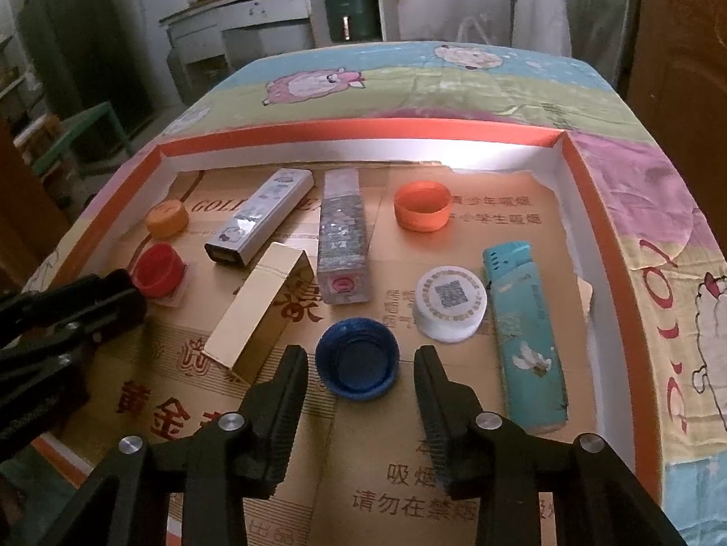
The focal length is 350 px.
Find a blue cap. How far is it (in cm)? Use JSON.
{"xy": [358, 350], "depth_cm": 12.7}
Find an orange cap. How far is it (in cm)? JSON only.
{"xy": [167, 217], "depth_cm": 19.3}
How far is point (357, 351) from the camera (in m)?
0.13
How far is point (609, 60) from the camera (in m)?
0.84
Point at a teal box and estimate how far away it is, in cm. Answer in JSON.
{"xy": [531, 363], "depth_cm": 11.2}
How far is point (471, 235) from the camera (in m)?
0.17
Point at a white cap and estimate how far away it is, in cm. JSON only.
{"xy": [449, 297], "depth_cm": 13.1}
